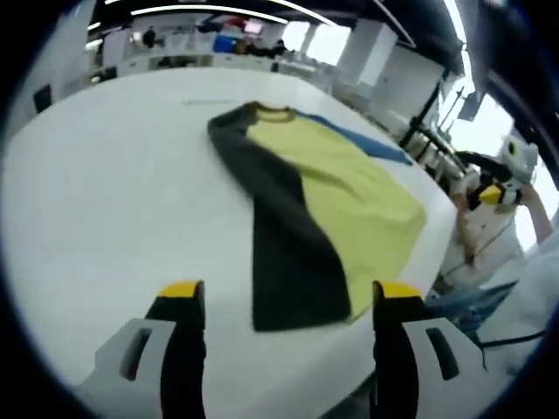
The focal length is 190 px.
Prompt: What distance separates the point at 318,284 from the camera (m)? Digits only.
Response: 0.163

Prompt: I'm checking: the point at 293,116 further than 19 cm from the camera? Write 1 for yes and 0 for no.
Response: 1

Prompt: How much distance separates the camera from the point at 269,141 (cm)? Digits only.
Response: 30.7

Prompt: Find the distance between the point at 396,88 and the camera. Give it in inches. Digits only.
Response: 132.6

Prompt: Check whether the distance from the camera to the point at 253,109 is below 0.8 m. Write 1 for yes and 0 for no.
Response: 1

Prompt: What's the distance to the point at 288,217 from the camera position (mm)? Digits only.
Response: 192

